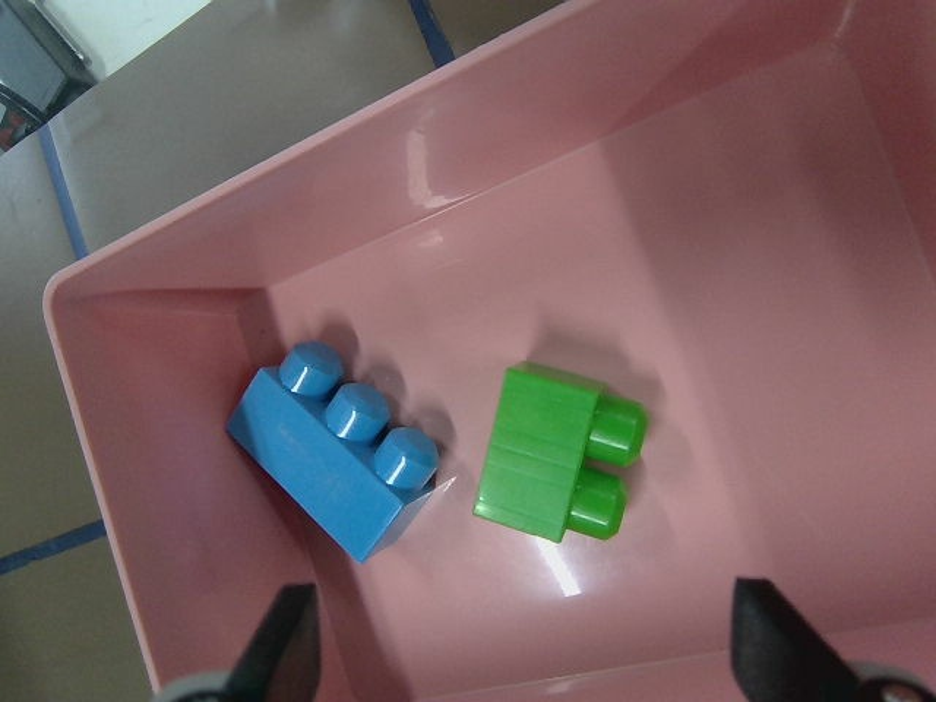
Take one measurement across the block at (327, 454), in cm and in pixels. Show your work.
Actual size ~ 6.1 cm
Endpoints: (290, 493), (382, 397)
Size in pixels = sqrt((382 - 290)**2 + (493 - 397)**2) = 133 px
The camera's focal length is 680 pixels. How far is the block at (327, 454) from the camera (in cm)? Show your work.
Distance from the camera = focal length * actual size / size in pixels = 680 * 6.1 / 133 = 31.2 cm
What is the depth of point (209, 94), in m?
0.36
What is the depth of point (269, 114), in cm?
34.9
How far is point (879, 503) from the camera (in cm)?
25.9
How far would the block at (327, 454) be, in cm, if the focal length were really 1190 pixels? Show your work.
Distance from the camera = focal length * actual size / size in pixels = 1190 * 6.1 / 133 = 54.6 cm
